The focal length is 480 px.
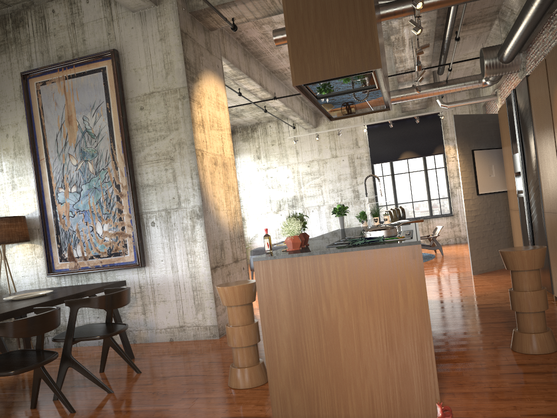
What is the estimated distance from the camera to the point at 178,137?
671cm

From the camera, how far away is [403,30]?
28.7ft

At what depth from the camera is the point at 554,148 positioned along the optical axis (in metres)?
5.65

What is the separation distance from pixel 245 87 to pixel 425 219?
8460 mm

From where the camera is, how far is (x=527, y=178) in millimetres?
7035

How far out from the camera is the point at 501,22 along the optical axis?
1044 cm

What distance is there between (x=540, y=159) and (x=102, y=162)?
601 cm

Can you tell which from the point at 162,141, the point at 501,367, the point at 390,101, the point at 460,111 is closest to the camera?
the point at 501,367

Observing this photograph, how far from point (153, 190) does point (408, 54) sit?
21.2 ft

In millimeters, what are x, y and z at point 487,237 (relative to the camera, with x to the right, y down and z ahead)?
(4134, 246, 9530)

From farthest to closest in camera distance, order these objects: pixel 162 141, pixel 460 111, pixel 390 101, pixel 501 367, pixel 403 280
pixel 460 111, pixel 162 141, pixel 390 101, pixel 501 367, pixel 403 280

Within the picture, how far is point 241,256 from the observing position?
7855mm

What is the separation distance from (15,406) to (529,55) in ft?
34.3

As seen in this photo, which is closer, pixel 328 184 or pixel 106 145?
pixel 106 145

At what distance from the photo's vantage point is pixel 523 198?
24.5 feet

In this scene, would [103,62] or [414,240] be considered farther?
[103,62]

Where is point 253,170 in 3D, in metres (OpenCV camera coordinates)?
(-0.93, -2.05, 18.16)

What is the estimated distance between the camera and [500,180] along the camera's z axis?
31.9 ft

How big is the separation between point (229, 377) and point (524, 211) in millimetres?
5468

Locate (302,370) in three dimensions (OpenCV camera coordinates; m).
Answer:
(0.18, 1.10, 3.63)

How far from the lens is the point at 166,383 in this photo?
4951 millimetres

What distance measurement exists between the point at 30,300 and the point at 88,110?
3.06m

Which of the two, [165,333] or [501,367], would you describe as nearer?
[501,367]
